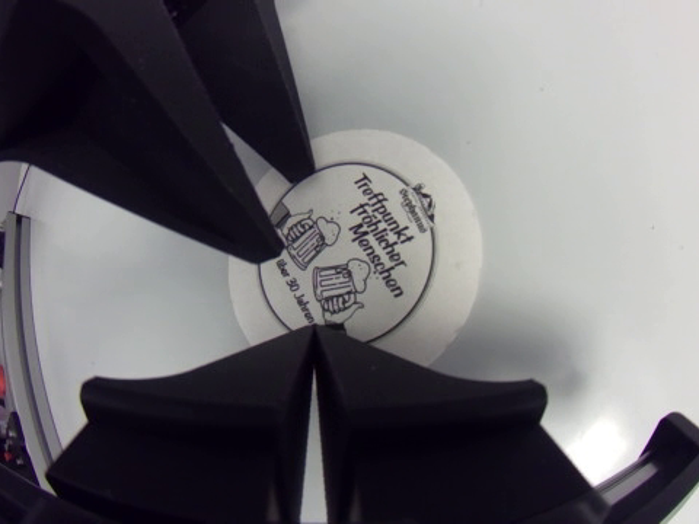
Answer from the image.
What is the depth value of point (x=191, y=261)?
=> 14.7 centimetres
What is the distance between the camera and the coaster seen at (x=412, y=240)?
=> 11.1 centimetres
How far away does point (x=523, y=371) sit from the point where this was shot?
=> 9.1 centimetres
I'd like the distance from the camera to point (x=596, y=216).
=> 8.9 centimetres
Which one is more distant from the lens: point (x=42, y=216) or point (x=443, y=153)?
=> Point (x=42, y=216)
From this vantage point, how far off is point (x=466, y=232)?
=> 10.5 centimetres
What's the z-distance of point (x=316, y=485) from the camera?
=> 10.6 centimetres
